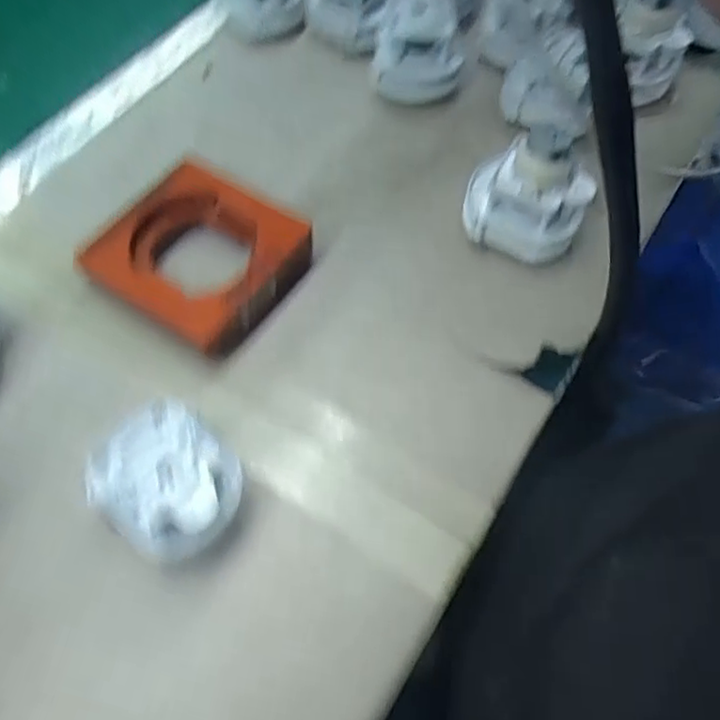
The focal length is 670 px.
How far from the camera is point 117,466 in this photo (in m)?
0.293

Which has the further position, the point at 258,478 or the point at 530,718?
the point at 258,478

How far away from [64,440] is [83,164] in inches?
7.36

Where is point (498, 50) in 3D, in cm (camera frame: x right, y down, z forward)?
(9.8, -21.9, 47.6)

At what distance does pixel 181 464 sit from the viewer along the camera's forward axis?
29.6cm

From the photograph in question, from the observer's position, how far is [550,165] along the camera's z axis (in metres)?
0.366

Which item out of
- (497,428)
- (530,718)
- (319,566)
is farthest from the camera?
(497,428)

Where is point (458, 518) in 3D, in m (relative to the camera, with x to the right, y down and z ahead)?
(0.049, 0.080, 0.338)

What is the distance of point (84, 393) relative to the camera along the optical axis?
0.359 m

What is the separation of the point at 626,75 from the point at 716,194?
26.4cm

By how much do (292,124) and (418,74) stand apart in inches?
3.60

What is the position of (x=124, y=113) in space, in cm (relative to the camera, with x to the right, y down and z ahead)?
(-15.3, -16.1, 43.8)

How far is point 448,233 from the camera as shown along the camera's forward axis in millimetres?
467

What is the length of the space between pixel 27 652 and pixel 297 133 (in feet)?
1.141

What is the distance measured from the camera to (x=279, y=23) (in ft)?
1.551

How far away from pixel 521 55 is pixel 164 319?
1.003 ft

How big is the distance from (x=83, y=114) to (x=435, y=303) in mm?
274

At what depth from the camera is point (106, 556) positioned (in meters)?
0.321

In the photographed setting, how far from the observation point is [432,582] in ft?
1.056

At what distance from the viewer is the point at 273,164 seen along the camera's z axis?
468mm

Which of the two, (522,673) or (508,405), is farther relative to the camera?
(508,405)

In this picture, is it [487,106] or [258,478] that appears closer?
[258,478]

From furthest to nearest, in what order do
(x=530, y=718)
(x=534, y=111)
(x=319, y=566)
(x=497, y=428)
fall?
(x=534, y=111), (x=497, y=428), (x=319, y=566), (x=530, y=718)
